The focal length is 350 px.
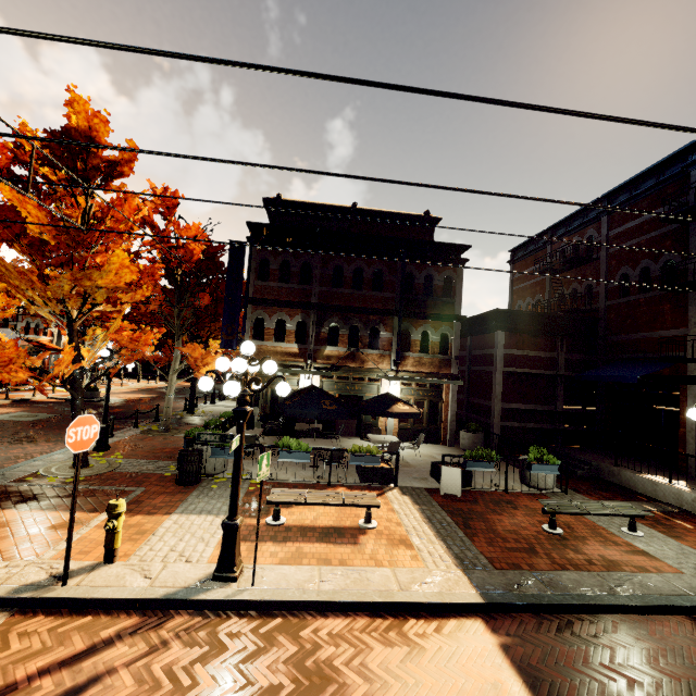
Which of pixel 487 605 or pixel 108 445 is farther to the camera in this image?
pixel 108 445

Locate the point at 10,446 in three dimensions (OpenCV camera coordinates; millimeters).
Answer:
(-11666, 3400, 12023)

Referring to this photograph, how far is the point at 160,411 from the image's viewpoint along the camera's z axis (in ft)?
71.2

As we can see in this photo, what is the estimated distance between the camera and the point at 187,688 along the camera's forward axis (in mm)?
3709

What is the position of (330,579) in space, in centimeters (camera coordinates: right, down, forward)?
(-29, 370, 557)

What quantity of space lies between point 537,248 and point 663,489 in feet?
50.8

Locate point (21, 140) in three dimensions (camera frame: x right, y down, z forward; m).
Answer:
(-9.30, -5.90, 9.91)

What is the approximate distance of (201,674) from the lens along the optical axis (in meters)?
3.88

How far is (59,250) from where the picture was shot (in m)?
9.19

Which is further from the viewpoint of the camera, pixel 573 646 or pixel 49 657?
pixel 573 646

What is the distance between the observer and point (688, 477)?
1178cm

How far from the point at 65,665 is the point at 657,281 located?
19.6 metres

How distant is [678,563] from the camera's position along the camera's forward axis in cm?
688

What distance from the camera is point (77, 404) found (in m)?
9.95

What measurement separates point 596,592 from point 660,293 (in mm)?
13030

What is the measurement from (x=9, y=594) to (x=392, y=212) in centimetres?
2377

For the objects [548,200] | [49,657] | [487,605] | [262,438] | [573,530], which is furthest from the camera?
[262,438]

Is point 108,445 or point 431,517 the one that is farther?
point 108,445

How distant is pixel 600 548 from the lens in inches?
289

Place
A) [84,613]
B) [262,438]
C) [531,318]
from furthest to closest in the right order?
[531,318], [262,438], [84,613]

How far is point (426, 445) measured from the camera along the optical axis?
16.5m

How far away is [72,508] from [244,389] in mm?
2877

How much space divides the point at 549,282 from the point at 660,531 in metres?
15.1
